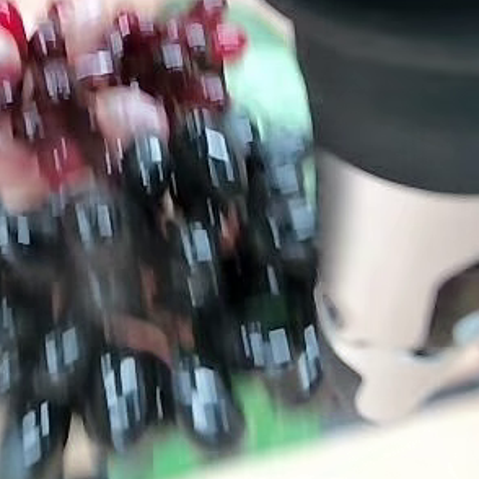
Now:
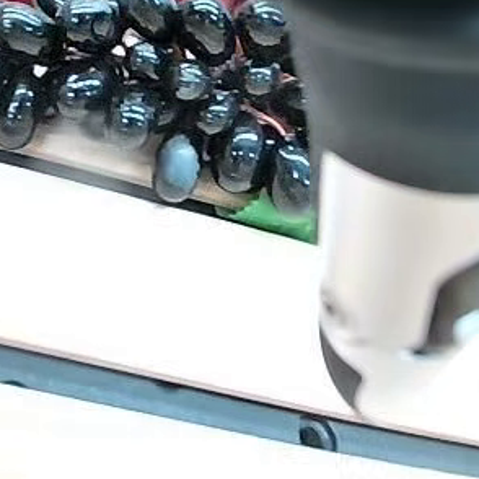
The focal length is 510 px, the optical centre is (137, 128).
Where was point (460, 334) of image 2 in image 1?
on the gripper
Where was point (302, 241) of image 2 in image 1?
out of view
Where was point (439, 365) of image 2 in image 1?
on the gripper
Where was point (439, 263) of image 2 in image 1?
on the gripper
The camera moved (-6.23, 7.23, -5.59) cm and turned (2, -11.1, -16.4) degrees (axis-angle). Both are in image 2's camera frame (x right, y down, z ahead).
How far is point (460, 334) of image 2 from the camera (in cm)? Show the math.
Match in image 1: it moves with the camera, so can't triangulate
Estimated depth ≈ 7.4 cm
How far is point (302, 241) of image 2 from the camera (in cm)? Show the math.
Match in image 1: out of view, so can't triangulate
Estimated depth ≈ 21.2 cm
